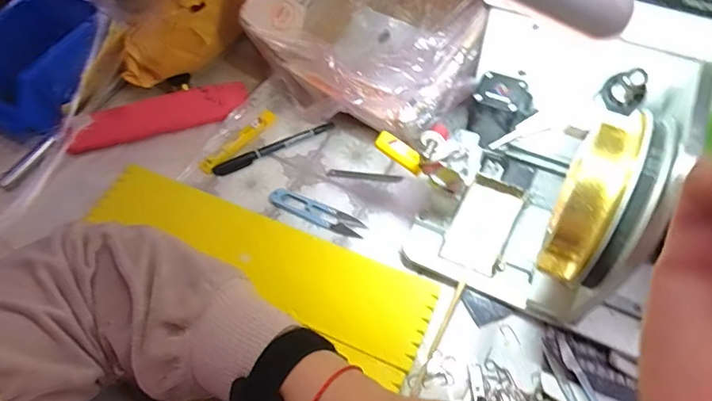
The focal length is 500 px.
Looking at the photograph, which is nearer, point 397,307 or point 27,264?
point 27,264

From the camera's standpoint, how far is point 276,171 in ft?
1.76

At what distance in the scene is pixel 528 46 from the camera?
43.4cm

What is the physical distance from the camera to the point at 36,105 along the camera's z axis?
570 millimetres

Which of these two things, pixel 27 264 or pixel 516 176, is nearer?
pixel 27 264

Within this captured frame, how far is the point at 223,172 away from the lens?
540 mm

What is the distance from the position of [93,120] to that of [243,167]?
0.609 feet

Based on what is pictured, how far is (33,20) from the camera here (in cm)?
60.4

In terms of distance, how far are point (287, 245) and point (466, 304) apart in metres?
0.17

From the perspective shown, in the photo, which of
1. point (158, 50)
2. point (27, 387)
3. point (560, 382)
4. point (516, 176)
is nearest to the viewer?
point (27, 387)

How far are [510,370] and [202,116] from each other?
0.42 metres

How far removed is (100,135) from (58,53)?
0.340ft

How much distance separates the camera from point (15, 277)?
299 mm

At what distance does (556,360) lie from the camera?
0.41 metres

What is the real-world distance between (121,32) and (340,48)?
250mm

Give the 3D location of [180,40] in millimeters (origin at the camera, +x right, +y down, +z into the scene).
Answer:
(-186, -170, 531)

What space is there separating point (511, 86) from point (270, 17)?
0.24m

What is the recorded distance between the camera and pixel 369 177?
52.8 cm

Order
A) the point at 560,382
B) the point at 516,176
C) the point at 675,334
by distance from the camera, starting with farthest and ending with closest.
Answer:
the point at 516,176 → the point at 560,382 → the point at 675,334

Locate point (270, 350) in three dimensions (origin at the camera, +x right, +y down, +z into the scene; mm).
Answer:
(-47, 83, 276)

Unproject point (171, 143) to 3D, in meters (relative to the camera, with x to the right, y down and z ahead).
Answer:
(-0.208, -0.064, 0.566)

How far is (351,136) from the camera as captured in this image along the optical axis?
556mm
